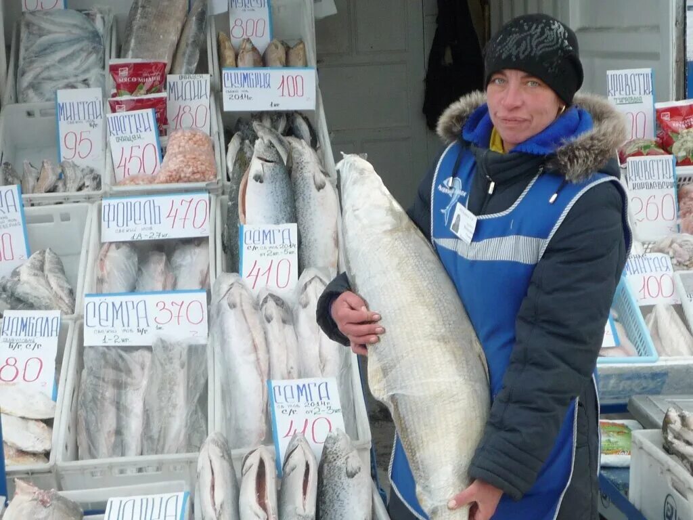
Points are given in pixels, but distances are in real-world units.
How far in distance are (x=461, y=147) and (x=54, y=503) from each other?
1.31 m

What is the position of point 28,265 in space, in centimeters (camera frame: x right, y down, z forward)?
(-121, 2, 321)

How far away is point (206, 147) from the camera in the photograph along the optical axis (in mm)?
3615

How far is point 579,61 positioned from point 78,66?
297cm

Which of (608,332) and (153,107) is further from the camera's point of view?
(153,107)

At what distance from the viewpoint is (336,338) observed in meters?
2.04

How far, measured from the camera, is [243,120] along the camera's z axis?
3932mm

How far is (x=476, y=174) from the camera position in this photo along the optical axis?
1.81 meters

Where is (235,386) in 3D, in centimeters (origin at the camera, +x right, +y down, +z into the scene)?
(-35, 39, 264)

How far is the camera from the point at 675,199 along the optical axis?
3.80 meters

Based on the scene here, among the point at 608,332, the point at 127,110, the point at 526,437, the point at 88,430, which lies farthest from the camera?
the point at 127,110

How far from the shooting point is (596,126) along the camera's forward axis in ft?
5.57

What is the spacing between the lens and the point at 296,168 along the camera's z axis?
3.35 meters

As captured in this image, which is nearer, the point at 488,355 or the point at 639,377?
the point at 488,355

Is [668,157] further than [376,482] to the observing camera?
Yes

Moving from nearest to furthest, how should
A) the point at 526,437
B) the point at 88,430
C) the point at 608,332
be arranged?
the point at 526,437 < the point at 88,430 < the point at 608,332

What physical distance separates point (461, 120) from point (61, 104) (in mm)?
2426

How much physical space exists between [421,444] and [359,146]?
4946mm

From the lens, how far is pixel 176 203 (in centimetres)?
332

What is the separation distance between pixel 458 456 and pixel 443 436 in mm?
48

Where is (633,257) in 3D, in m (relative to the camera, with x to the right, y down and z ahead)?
(1.16, -0.01, 3.43)

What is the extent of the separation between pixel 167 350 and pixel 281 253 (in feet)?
1.89

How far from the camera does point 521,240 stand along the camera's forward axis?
1656mm
